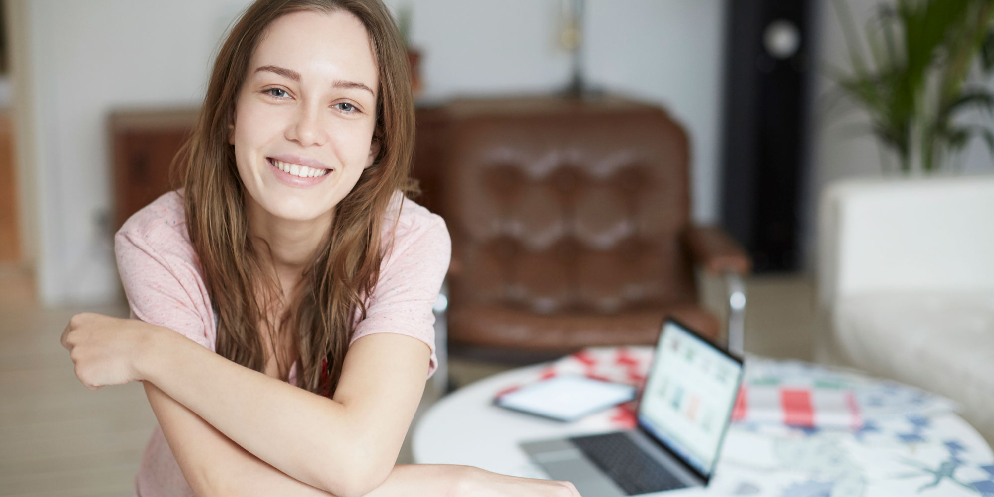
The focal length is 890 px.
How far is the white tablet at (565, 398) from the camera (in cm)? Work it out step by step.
Edge pixels: (498, 398), (634, 398)
True size ~ 22.6 cm
Apparent size = 634 - 498 = 136 px
Depth = focal length * true size / apparent size = 890 * 22.6 / 136 = 147.9 cm
